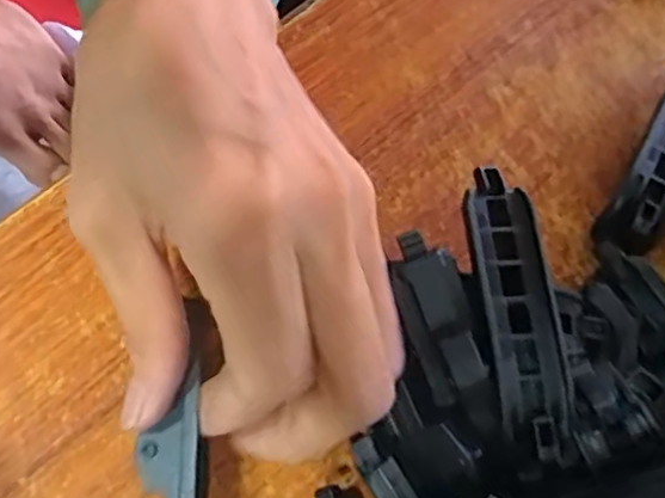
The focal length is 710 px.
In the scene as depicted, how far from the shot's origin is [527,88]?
250 mm

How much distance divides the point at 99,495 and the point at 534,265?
0.129 meters

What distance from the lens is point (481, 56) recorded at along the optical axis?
0.822 feet

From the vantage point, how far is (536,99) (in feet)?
0.819

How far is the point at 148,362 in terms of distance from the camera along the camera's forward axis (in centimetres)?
17.1

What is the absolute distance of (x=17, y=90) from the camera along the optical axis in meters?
0.397

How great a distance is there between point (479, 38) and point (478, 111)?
0.028 metres

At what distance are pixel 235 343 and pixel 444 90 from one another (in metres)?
0.133

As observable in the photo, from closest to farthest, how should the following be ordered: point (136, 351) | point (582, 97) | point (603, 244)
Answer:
point (136, 351), point (603, 244), point (582, 97)

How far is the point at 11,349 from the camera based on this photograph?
7.63 inches

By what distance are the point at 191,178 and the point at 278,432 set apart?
6.8 centimetres

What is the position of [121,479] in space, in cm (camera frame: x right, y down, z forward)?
(-5.7, 6.2, 19.2)

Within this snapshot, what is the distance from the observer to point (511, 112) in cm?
24.7

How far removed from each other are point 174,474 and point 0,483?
51 millimetres

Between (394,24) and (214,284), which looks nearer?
(214,284)

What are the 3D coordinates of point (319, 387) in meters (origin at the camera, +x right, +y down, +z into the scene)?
(-0.004, 0.030, 0.162)

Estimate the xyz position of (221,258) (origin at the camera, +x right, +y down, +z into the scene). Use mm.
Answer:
(-22, 2, 142)

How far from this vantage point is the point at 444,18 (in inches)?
9.94

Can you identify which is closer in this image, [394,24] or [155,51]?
[155,51]

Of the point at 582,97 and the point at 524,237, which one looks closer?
the point at 524,237

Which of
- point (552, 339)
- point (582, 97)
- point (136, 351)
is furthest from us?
point (582, 97)

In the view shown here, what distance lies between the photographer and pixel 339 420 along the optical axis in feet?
0.531

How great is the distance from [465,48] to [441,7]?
1.7cm
